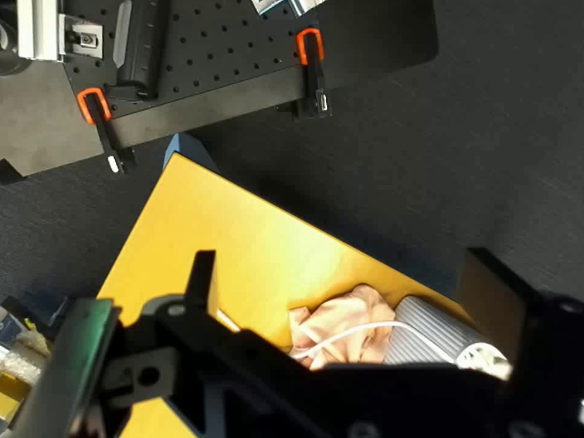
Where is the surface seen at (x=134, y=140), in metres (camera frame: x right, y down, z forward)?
(-0.197, -0.098, 0.545)

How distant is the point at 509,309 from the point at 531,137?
154.8 cm

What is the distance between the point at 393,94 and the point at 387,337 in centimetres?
88.4

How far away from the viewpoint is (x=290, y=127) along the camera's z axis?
1.313 meters

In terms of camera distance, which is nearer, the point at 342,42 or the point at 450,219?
the point at 342,42

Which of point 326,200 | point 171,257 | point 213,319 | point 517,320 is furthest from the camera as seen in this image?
point 326,200

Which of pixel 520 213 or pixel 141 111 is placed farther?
pixel 520 213

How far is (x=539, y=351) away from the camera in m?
0.096

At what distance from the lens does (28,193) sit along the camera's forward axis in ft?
3.870

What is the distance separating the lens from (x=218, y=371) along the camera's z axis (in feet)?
0.296

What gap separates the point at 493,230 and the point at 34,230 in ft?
4.699

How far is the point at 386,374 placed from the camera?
0.096 metres

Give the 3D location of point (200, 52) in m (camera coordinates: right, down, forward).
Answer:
(-0.109, -0.198, 0.523)

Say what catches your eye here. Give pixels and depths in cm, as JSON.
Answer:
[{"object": "black platform", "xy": [212, 48], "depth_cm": 52.5}]

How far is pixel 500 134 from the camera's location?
1460 mm

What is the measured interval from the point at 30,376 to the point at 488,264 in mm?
1201

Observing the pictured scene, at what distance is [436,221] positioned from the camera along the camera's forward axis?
1.490 m

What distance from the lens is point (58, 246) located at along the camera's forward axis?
123.6 centimetres
